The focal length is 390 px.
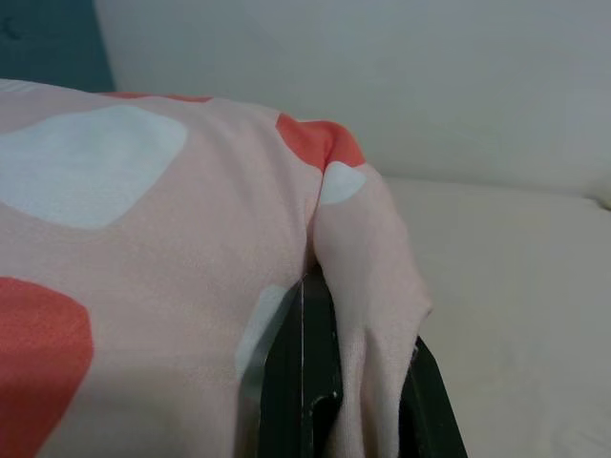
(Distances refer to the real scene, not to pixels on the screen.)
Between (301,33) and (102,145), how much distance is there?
30.82 inches

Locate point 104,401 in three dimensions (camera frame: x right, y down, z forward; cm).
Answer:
(-3.4, 3.0, 6.5)

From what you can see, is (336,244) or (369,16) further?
(369,16)

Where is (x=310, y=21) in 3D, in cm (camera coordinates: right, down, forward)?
(0.8, -41.4, 77.8)

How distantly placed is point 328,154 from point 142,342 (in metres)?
0.09

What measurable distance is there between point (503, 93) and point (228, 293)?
906mm

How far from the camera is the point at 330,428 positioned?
0.06 m

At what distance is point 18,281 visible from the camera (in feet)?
0.22

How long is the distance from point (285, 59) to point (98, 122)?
2.522 feet

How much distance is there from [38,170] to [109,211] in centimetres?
2.0

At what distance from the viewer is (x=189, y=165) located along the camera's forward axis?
0.10 meters

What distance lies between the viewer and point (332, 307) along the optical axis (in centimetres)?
8.4

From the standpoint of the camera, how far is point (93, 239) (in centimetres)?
7.7

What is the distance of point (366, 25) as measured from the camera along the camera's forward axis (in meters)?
0.78

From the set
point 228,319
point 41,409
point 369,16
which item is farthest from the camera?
point 369,16

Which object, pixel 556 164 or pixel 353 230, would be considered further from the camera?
pixel 556 164

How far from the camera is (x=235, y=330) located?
0.273ft

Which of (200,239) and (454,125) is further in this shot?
(454,125)

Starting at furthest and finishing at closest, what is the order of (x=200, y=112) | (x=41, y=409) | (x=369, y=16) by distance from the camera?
(x=369, y=16) > (x=200, y=112) > (x=41, y=409)

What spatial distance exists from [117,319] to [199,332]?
16 millimetres

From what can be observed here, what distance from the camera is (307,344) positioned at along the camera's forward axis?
0.07 meters

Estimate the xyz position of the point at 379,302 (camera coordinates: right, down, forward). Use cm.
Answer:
(1.4, 1.5, 7.3)

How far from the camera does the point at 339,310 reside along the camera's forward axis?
78 mm
